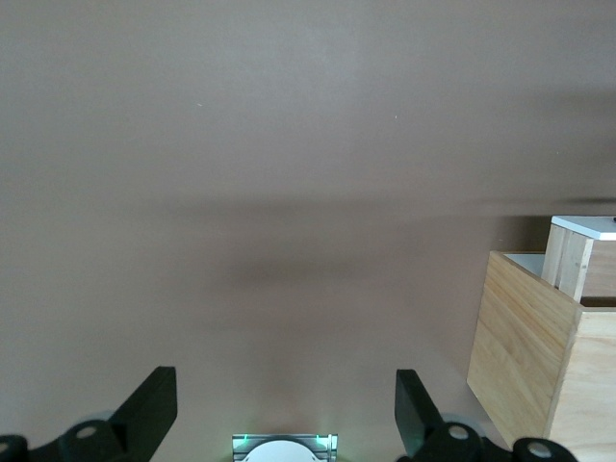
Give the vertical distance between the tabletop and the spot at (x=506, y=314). 77 mm
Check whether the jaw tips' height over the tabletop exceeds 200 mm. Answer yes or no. Yes
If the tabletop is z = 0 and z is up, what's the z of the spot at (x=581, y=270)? 181 mm
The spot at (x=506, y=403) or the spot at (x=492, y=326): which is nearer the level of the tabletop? The spot at (x=492, y=326)
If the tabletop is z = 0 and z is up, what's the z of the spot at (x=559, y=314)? 178 mm
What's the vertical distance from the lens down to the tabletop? 552 mm
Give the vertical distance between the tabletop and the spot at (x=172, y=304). 0 mm
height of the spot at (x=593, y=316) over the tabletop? 211 mm
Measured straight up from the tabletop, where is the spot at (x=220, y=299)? 0 mm
